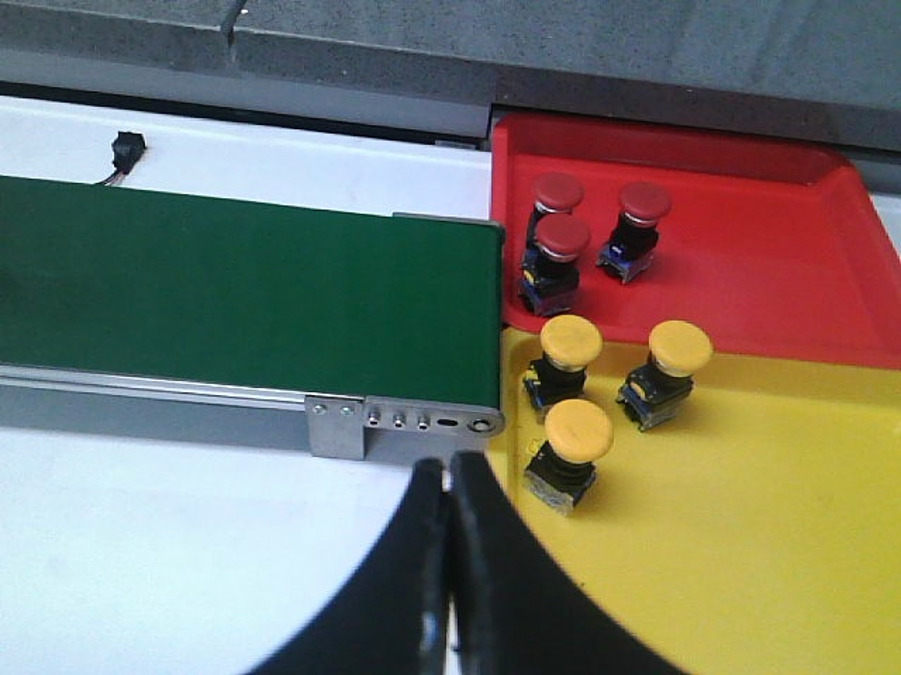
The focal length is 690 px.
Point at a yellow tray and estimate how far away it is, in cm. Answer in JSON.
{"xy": [734, 533], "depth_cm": 42.8}
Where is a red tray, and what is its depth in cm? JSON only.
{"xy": [775, 253], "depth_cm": 59.0}
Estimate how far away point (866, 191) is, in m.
0.603
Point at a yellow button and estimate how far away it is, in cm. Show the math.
Position in the image: (577, 425)
Opposite edges: (545, 431), (611, 431)
Apparent size = 611 − 545 = 66 px
True size ≈ 3.6 cm
Distance from the camera = focal length × true size ÷ apparent size = 690 × 3.6 ÷ 66 = 37.6 cm
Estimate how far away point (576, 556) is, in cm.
41.2
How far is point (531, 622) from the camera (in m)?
0.068
